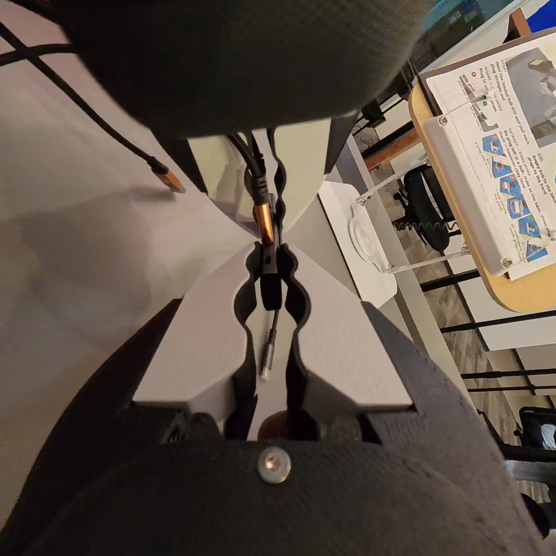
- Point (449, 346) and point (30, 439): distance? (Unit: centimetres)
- My estimate is 370.8 centimetres.
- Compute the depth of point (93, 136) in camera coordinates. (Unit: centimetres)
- It's 20.1 centimetres away.
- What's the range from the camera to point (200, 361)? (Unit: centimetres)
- Around 7.3 centimetres.
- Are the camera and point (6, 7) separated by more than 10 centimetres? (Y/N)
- Y
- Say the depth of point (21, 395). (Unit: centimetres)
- About 13.4 centimetres from the camera.
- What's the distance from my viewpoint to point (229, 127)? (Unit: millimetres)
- 49 millimetres or so.
